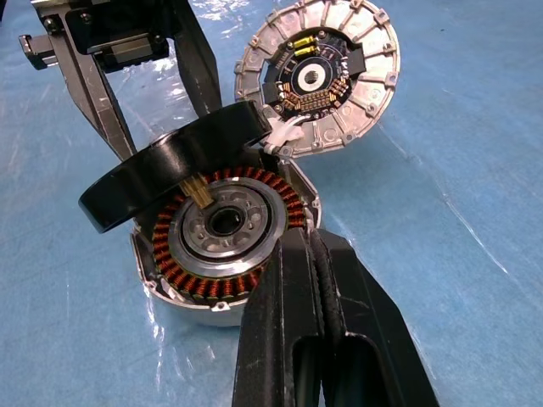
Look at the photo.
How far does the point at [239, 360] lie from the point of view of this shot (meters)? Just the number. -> 0.062
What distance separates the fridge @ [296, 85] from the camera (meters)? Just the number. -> no fridge in view
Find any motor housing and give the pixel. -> [221, 255]
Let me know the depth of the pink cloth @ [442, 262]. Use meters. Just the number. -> not in frame
